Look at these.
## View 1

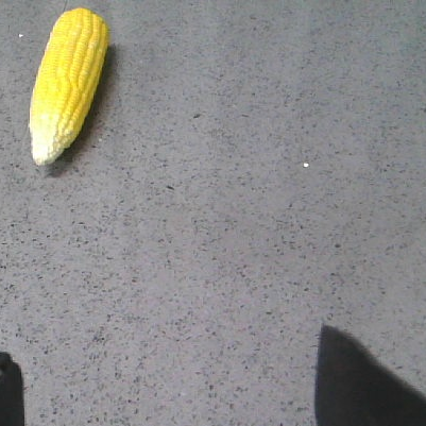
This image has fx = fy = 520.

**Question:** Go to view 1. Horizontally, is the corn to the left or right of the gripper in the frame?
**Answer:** left

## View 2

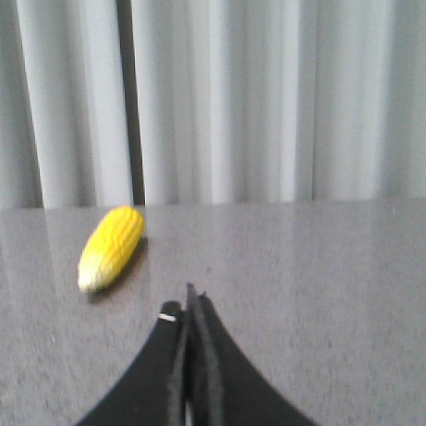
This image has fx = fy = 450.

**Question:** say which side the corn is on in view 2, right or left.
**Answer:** left

